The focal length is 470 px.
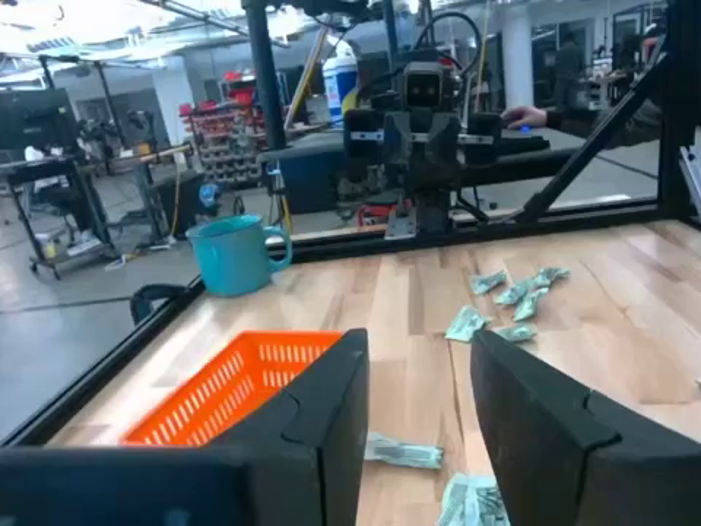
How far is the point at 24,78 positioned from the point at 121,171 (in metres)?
0.83

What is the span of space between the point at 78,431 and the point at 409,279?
312 mm

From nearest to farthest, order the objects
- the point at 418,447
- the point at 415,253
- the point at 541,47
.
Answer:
the point at 418,447
the point at 415,253
the point at 541,47

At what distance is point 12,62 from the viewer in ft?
10.14

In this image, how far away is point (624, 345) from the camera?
1.090ft

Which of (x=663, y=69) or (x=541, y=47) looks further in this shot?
(x=541, y=47)

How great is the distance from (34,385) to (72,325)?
50.9 centimetres

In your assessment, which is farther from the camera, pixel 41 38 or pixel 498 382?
pixel 41 38

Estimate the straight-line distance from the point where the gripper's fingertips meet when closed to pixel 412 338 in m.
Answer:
0.29

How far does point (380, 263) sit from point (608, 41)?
8.457 ft

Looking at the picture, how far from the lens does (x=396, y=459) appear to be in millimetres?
280

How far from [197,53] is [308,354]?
3046mm

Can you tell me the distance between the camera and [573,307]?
0.39m

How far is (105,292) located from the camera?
2778mm

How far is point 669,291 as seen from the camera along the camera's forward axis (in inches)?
15.03

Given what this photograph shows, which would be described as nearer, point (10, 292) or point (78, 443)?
point (78, 443)

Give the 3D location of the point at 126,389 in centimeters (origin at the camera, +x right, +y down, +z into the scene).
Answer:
(-18.5, 10.5, 40.1)

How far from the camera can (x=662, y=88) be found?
0.54 m

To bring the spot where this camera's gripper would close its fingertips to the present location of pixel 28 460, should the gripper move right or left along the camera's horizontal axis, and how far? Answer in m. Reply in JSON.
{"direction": "left", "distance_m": 0.040}

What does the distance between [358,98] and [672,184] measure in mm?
389

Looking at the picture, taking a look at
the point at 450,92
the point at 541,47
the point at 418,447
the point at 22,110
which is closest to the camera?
the point at 418,447

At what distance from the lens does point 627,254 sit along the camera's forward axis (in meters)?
0.45

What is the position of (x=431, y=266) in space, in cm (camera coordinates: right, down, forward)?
(8.7, 0.4, 50.3)

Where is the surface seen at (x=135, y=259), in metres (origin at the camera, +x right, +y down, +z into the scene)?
(-1.424, -0.023, 3.219)

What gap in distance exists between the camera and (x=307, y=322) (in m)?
0.45

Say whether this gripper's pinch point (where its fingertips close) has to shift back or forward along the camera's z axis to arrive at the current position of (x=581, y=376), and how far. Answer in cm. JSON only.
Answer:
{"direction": "forward", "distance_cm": 20.2}

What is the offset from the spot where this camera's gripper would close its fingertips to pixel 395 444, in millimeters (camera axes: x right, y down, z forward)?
(11, 91, 177)
